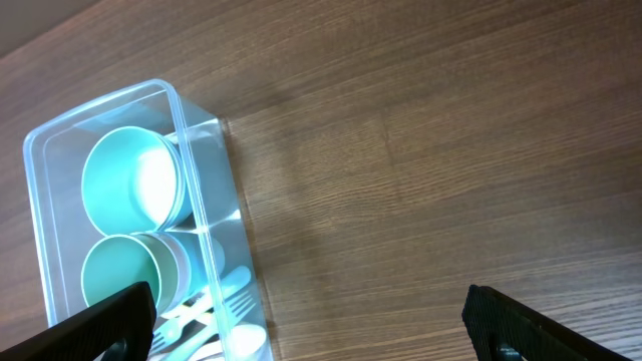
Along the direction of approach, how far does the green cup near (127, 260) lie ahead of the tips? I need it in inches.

For the fingertips to be even with the green cup near (127, 260), the arm must advance 6.2 in.

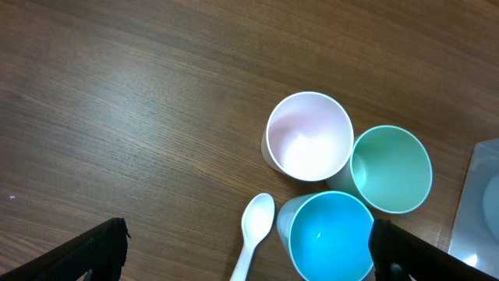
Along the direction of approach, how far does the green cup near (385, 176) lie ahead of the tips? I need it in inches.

For the fingertips to be even with the green cup near (385, 176), the arm must advance 6.0 in.

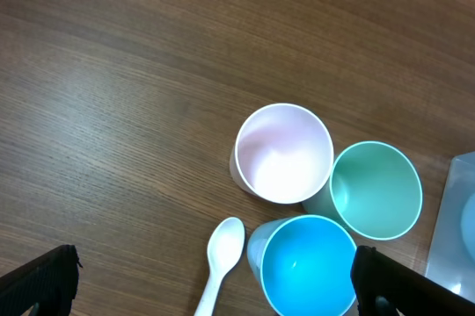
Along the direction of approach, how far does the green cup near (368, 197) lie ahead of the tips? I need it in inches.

For the fingertips to be even with the green cup near (368, 197), the arm must advance 6.1 in.

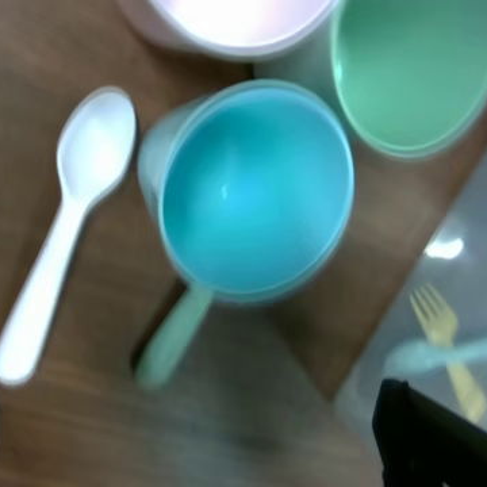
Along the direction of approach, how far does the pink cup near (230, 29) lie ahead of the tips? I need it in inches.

For the fingertips to be even with the pink cup near (230, 29), the arm must advance 3.7 in.

